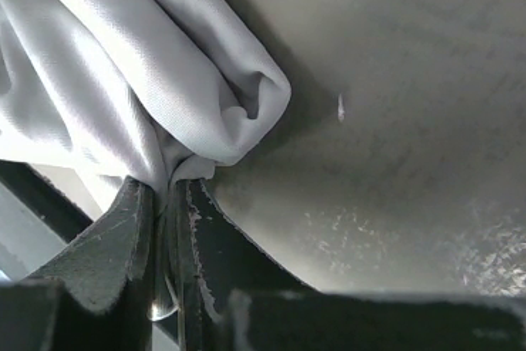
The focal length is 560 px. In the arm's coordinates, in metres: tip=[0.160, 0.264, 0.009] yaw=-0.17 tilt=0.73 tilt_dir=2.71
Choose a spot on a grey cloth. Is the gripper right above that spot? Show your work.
Grey cloth: at (122, 73)
Spot straight below the gripper: (182, 164)
Error right in the picture ≈ -0.001 m
Error up in the picture ≈ 0.041 m
Picture right, in the arm's axes = (cos(yaw), sin(yaw)) = (cos(-0.17), sin(-0.17)) = (0.986, -0.169)
Picture up, in the arm's axes = (-sin(yaw), cos(yaw)) = (0.169, 0.986)
Move = error right × picture right + error up × picture up = -0.001 × (0.986, -0.169) + 0.041 × (0.169, 0.986) = (0.006, 0.041) m
New position = tip + move = (0.160, 0.264) + (0.006, 0.041) = (0.166, 0.305) m
Length of the move = √(0.006² + 0.041²) = 0.041 m
Lined up (within 0.02 m)? 0.041 ≥ 0.02, so no
